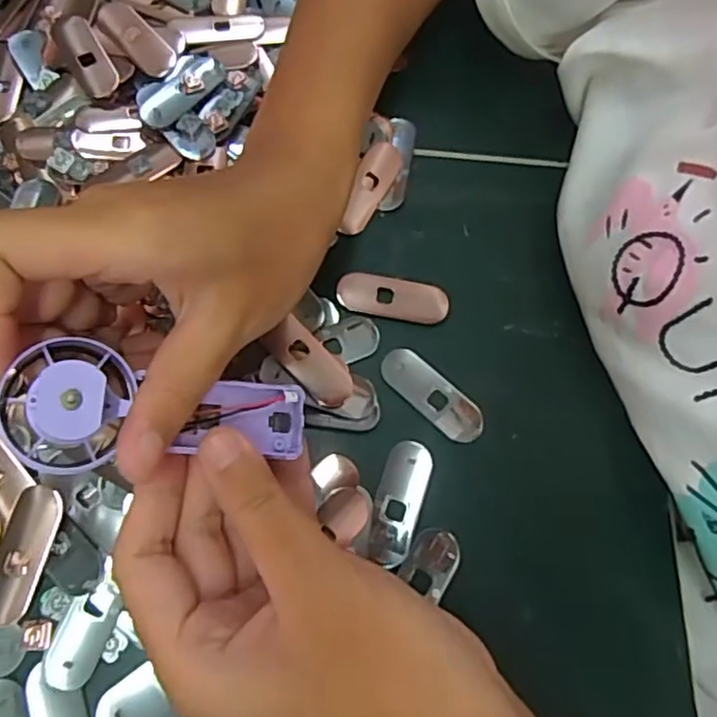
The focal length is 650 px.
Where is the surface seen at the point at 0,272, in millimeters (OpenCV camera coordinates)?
(-94, -23, 162)

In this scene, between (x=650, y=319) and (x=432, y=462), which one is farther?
(x=432, y=462)

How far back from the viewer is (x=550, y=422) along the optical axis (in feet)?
0.952

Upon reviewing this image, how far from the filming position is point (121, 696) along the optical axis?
23.9 centimetres

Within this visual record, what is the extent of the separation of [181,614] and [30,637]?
0.092 metres

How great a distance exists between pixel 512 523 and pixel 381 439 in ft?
0.204

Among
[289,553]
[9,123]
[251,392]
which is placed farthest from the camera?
[9,123]

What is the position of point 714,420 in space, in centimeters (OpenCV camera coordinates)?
(12.6, 2.1, 24.4)

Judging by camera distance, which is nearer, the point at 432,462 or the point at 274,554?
the point at 274,554

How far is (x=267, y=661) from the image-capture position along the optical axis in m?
0.182

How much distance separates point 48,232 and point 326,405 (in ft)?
0.467

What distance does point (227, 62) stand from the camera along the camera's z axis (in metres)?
0.302

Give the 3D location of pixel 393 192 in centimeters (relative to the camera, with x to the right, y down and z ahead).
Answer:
(1.7, -8.1, 31.1)

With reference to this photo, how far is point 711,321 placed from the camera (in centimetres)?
23.2

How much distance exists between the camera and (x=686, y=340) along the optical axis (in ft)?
0.803

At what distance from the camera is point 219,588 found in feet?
0.681

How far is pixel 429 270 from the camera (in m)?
0.302

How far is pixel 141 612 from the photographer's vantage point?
0.186 metres

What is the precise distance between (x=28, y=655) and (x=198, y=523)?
0.299 feet

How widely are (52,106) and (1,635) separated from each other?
227mm

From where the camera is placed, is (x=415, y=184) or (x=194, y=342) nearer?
(x=194, y=342)

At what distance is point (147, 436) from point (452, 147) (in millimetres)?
223

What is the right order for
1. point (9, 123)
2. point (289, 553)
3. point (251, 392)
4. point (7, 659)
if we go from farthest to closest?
point (9, 123), point (7, 659), point (251, 392), point (289, 553)
